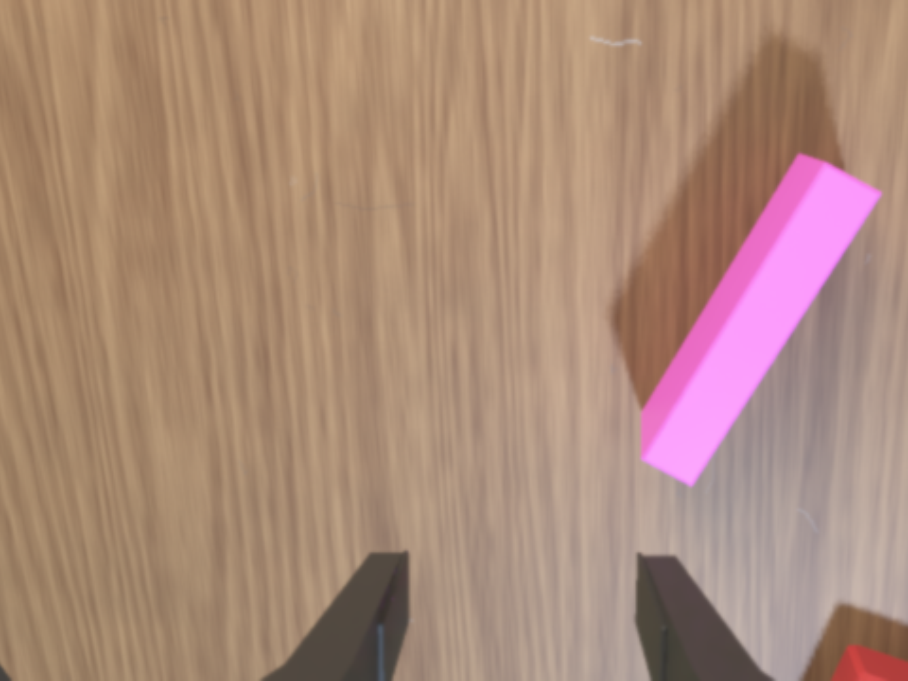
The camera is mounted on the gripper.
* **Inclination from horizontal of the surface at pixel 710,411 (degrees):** 0
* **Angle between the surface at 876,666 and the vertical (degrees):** 1
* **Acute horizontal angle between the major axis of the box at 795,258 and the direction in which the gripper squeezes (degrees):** 63
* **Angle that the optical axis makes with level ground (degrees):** 71
